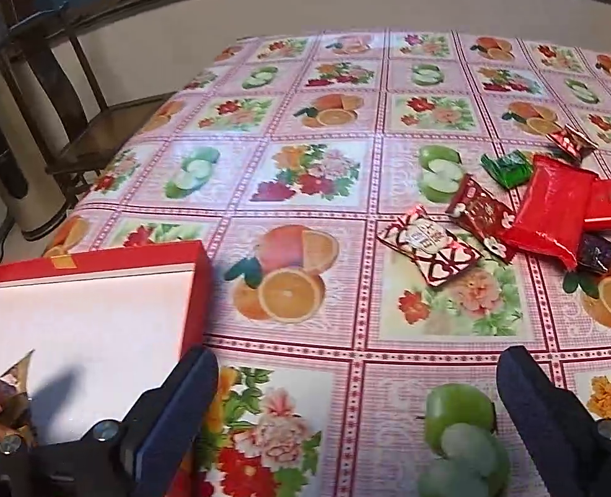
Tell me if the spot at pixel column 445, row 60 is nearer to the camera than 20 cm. No.
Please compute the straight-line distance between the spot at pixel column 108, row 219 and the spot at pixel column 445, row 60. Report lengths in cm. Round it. 52 cm.
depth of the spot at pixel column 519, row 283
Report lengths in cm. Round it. 23 cm.
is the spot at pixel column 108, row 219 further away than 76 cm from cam No.
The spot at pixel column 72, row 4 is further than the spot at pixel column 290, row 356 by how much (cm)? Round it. 110 cm.
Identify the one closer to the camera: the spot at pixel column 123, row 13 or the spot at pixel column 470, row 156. The spot at pixel column 470, row 156.
